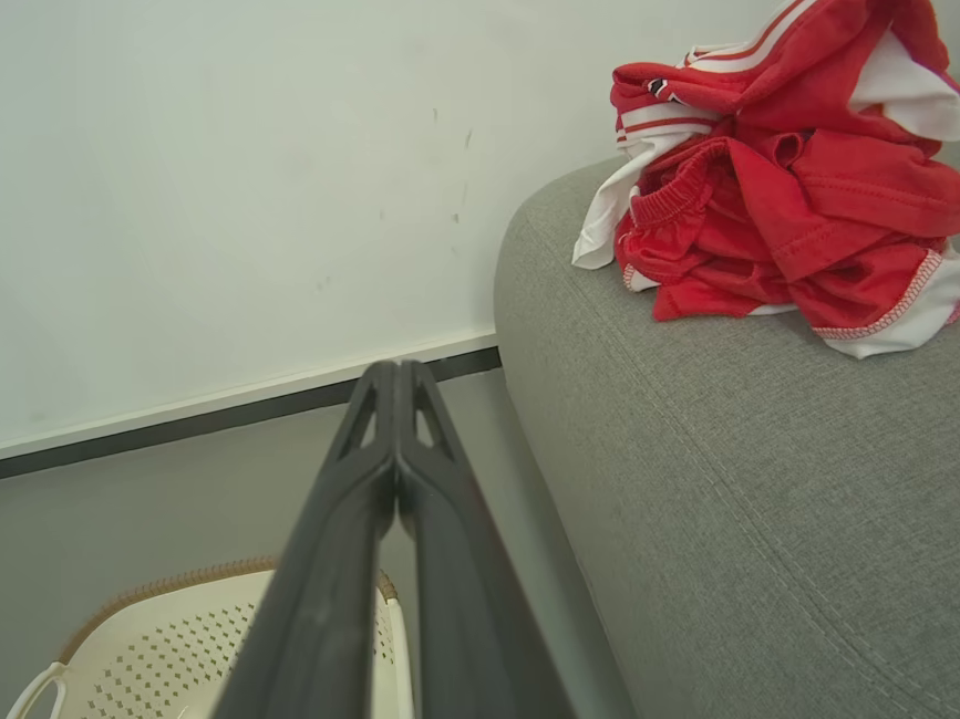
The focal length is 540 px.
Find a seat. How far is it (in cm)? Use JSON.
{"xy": [759, 499], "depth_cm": 23.6}
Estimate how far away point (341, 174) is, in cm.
63.3
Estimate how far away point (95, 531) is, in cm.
74.0
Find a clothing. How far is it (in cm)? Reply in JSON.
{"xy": [792, 187], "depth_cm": 25.1}
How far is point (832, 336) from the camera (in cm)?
24.9
